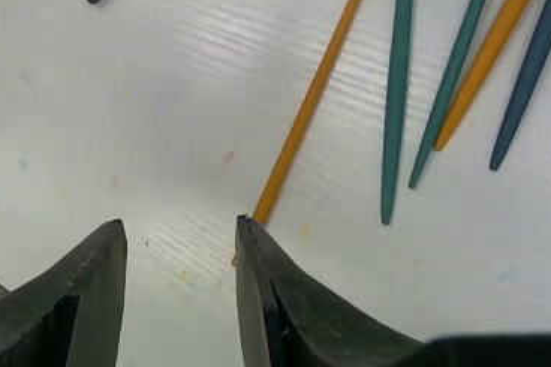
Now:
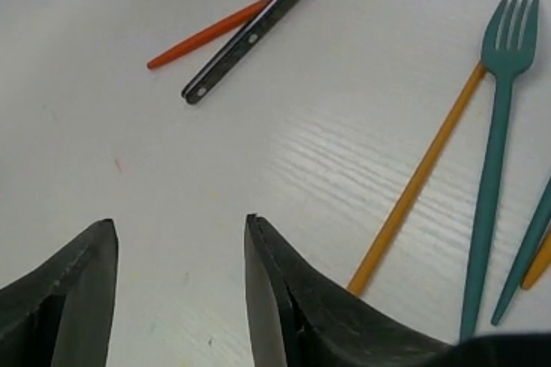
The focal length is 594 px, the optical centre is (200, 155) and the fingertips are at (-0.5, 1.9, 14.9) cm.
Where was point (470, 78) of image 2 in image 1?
out of view
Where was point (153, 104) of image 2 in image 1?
[52, 7]
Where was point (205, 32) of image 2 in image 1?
out of view
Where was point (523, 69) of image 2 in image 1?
out of view
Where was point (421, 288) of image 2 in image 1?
[342, 162]
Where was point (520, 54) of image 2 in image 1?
out of view
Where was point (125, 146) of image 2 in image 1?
[29, 56]
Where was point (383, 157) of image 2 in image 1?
[294, 37]
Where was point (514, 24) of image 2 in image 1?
out of view
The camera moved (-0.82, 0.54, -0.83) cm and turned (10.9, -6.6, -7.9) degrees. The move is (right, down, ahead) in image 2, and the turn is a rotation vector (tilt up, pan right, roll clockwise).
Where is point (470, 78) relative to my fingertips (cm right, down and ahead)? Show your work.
In image 1: out of view, so can't triangulate
Depth ≈ 28.9 cm
Right of the camera ≈ 13.3 cm
Down from the camera ≈ -3.8 cm
Offset = (right, down, depth) − fingertips = (13.3, -3.8, 28.9) − (-0.5, 1.9, 14.9) = (13.8, -5.7, 14.0) cm
Between the fingers? no
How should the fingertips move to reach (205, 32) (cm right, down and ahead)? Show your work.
In image 1: out of view, so can't triangulate
Depth ≈ 38.6 cm
Right of the camera = (x − centre x) × depth ÷ focal length = (205 − 200) × 38.6 ÷ 594 = 0.3 cm
Down from the camera = (y − centre y) × depth ÷ focal length = (32 − 155) × 38.6 ÷ 594 = -8.0 cm
Offset = (right, down, depth) − fingertips = (0.3, -8.0, 38.6) − (-0.5, 1.9, 14.9) = (0.8, -9.9, 23.7) cm
Between the fingers? no
